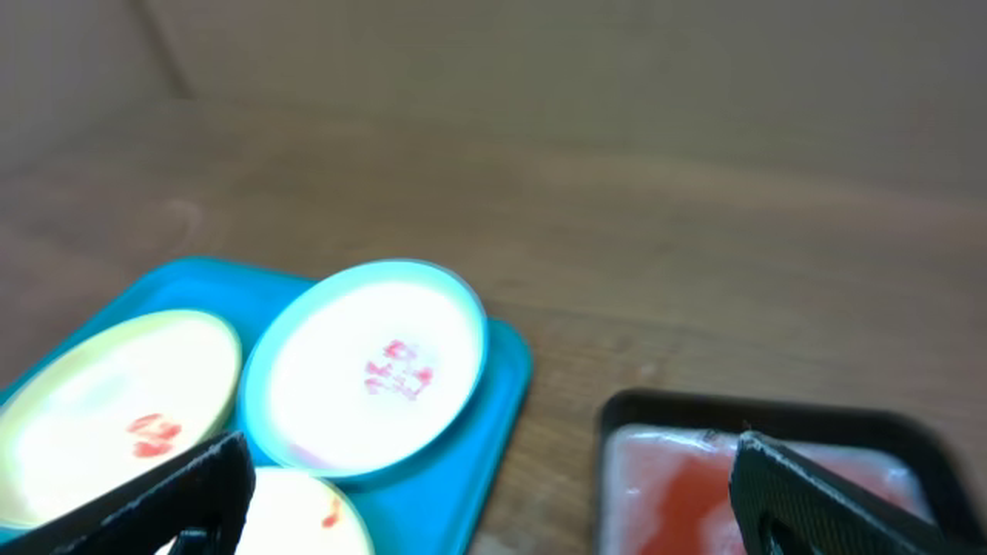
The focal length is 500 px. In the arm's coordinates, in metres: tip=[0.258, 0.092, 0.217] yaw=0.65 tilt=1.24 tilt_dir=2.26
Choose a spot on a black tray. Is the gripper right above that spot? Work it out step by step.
Black tray: pixel (879, 430)
Spot straight below the gripper: below the picture
Offset right in the picture ≈ 0.205 m
Offset up in the picture ≈ 0.101 m
Picture right, in the arm's axes = (cos(yaw), sin(yaw)) = (cos(0.65), sin(0.65)) = (0.796, 0.605)
Picture up, in the arm's axes = (-sin(yaw), cos(yaw)) = (-0.605, 0.796)
Move = offset right * picture right + offset up * picture up = 0.205 * (0.796, 0.605) + 0.101 * (-0.605, 0.796) = (0.102, 0.204) m
New position = tip + move = (0.258, 0.092) + (0.102, 0.204) = (0.360, 0.296) m
Distance to move = sqrt(0.102^2 + 0.204^2) = 0.228 m
Lined up (within 0.02 m)? 0.228 >= 0.02, so no
